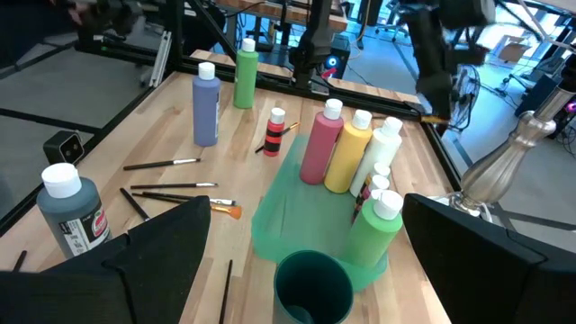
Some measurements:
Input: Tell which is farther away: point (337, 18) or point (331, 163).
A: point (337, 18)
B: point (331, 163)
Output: A: point (337, 18)
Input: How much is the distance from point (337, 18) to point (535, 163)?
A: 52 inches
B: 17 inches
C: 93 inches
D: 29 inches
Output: C: 93 inches
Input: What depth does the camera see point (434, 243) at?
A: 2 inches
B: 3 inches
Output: B: 3 inches
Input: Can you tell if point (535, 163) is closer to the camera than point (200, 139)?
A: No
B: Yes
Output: A: No
